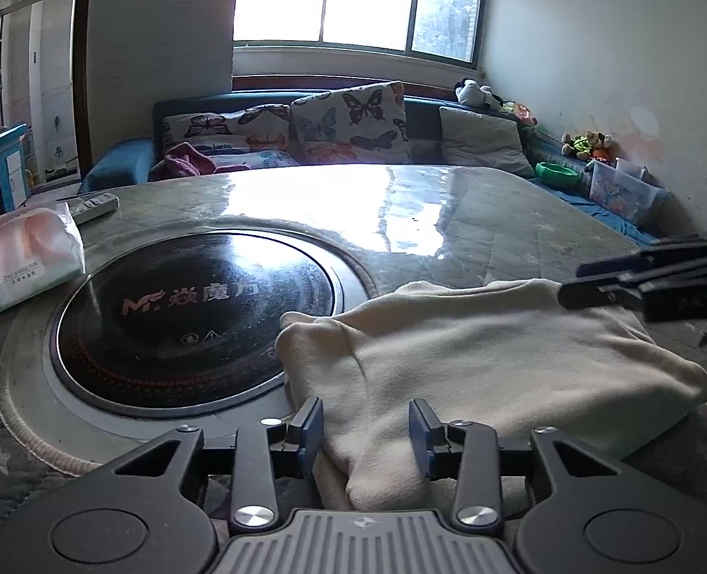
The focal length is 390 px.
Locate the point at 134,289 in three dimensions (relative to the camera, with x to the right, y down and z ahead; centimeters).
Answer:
(-18.5, -0.1, 28.5)

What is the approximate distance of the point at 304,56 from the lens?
2.28 m

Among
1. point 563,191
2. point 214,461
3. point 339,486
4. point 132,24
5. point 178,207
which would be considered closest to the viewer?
point 214,461

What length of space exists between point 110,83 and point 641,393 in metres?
2.17

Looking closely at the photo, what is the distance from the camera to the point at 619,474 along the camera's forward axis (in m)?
0.06

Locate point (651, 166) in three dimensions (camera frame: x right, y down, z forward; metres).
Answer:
(1.716, -0.744, 1.652)

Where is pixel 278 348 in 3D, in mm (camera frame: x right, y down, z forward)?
(-41, 34, 205)

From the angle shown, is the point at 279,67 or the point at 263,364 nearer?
the point at 263,364

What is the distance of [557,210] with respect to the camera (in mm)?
565

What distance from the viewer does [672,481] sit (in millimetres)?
148

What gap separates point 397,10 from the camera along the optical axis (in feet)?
7.94

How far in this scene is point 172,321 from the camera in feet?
0.84

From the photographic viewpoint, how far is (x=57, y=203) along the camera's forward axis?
0.945 feet

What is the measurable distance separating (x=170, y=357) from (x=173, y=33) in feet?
6.44

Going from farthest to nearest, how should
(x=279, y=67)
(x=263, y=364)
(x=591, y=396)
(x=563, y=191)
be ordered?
(x=279, y=67) → (x=563, y=191) → (x=263, y=364) → (x=591, y=396)

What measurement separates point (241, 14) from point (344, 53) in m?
0.80

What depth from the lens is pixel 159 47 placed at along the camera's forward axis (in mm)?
1449

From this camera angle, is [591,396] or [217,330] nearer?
[591,396]

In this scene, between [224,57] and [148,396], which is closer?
[148,396]

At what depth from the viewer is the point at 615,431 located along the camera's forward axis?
6.45 inches

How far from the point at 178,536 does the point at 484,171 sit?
30.98 inches

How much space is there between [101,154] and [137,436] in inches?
78.89

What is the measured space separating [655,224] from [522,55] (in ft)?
5.39
